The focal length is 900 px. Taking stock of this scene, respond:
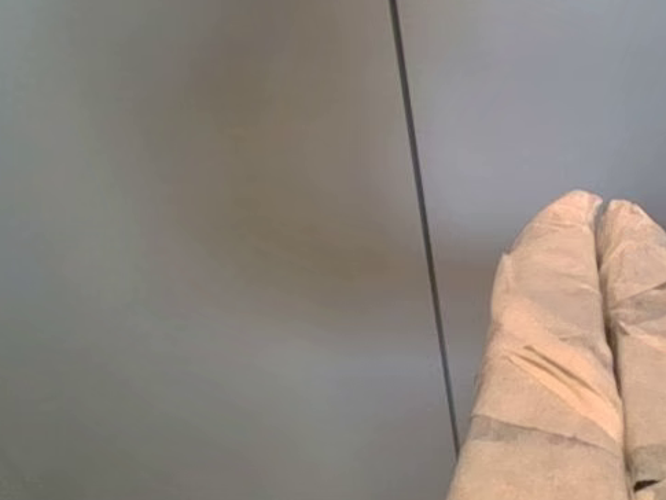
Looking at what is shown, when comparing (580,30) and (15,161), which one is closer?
(580,30)

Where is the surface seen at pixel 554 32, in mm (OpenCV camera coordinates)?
(132, -131, 526)

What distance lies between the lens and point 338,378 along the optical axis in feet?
2.553

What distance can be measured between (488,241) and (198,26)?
0.794 feet

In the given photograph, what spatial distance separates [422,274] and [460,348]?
0.091m

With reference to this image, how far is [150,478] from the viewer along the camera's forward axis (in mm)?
918

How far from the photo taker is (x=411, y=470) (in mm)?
868

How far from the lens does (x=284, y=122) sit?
1.968 ft

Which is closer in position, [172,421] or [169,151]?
[169,151]

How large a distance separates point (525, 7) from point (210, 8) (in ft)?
0.600

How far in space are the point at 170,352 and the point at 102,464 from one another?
0.652 ft

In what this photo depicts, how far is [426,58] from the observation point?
1.810 ft

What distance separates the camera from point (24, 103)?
0.617 m

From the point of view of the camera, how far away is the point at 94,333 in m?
0.768

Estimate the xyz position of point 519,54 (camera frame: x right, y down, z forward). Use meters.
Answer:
(0.114, -0.120, 0.540)

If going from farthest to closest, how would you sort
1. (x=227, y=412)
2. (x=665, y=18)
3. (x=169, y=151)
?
(x=227, y=412) → (x=169, y=151) → (x=665, y=18)

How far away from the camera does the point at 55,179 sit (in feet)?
2.160

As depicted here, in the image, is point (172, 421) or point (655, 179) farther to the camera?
point (172, 421)

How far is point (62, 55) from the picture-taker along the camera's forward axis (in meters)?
0.588

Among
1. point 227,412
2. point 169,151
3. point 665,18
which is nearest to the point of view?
point 665,18

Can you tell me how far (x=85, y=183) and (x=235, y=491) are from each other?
397 millimetres

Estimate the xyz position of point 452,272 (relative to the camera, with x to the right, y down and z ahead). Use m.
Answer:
(0.091, 0.017, 0.674)

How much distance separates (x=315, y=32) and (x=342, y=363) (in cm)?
31.1
